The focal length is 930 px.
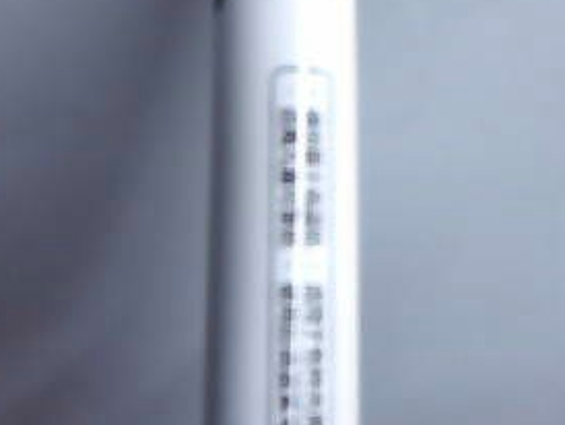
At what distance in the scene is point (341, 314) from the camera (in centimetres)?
9.1

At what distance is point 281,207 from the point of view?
3.51 inches

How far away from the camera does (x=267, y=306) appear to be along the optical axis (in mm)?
88

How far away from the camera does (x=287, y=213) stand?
0.089m

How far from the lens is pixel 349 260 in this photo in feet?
0.302

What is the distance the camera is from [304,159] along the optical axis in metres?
0.090

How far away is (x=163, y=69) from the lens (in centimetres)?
13.5

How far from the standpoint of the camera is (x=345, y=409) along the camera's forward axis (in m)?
0.090
